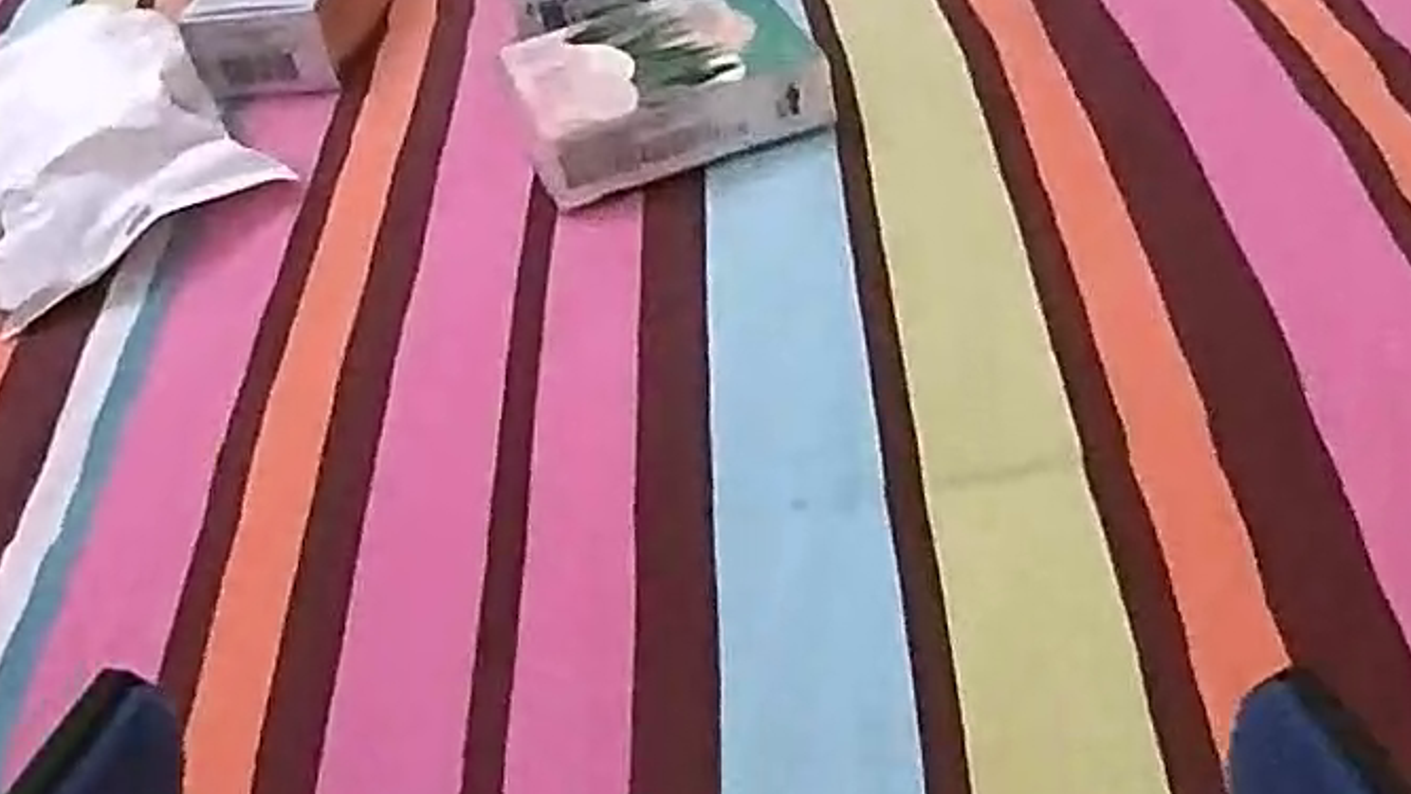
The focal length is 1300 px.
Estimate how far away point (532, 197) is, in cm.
30.6
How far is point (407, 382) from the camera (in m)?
0.27
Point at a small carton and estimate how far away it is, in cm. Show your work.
Pixel: (646, 89)
Edges: (527, 129), (810, 40)
Span in pixels = √((810 − 527)² + (129 − 40)²) = 297 px
True span ≈ 6.9 cm
Depth = focal length × true span / span in pixels = 1300 × 6.9 / 297 = 30.2 cm
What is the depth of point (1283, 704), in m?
0.10
